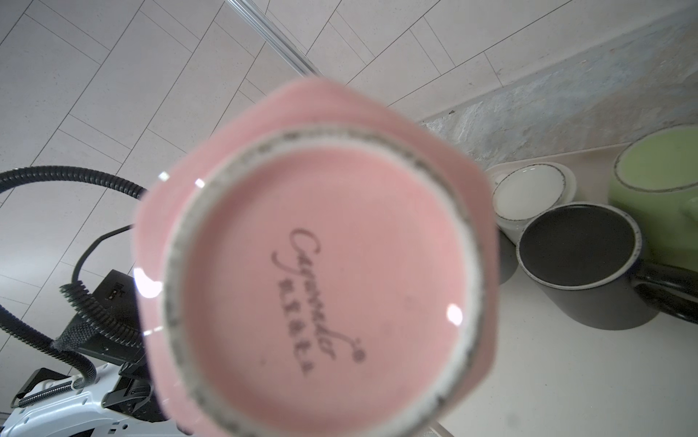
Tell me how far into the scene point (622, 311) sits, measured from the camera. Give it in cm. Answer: 20.5 centimetres from the camera.
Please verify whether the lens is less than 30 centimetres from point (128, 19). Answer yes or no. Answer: No.
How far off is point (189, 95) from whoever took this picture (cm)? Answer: Close to 62.3 centimetres.
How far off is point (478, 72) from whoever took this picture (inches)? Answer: Estimated at 20.4 inches.
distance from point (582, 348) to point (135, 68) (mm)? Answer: Roughly 918 millimetres in a straight line.
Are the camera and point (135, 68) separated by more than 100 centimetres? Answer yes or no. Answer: No.
